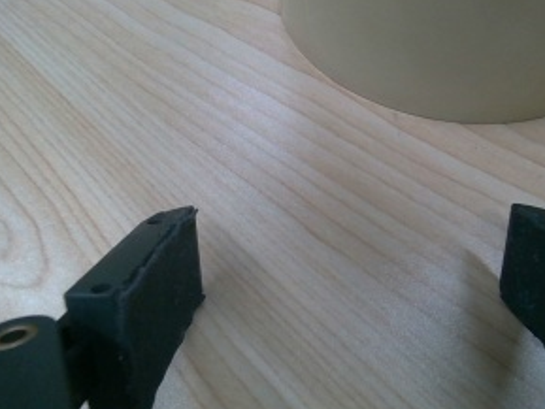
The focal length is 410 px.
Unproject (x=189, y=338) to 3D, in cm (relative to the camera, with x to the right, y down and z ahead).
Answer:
(-1.9, 3.2, 10.0)

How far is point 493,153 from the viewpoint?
0.116 meters

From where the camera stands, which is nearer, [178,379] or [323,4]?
[178,379]

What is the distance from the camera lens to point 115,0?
16.6cm

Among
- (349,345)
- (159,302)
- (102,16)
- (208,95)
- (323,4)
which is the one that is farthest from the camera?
(102,16)

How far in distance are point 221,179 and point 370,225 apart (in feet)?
0.146

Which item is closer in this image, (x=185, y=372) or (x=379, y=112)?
(x=185, y=372)

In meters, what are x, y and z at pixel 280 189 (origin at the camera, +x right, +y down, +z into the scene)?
(0.002, -0.004, 0.117)

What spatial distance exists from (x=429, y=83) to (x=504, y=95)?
0.022 meters

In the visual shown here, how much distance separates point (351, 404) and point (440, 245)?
0.148 feet

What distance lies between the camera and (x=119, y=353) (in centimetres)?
6.1

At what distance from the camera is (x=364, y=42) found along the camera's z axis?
11.3cm

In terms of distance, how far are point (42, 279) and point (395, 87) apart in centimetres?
11.0

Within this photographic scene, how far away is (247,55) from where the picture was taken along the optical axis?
0.477 feet

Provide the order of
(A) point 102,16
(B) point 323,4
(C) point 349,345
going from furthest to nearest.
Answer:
(A) point 102,16 → (B) point 323,4 → (C) point 349,345

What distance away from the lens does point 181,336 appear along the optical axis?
0.262 feet

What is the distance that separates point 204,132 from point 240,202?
28mm

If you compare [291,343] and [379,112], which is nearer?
[291,343]

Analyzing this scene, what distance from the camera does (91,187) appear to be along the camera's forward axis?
12.4 cm

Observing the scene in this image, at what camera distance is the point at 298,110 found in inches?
5.16

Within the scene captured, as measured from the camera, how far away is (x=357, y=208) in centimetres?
11.2

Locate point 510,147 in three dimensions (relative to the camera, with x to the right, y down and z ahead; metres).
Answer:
(0.072, -0.017, 0.117)

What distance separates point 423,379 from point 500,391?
1.7cm
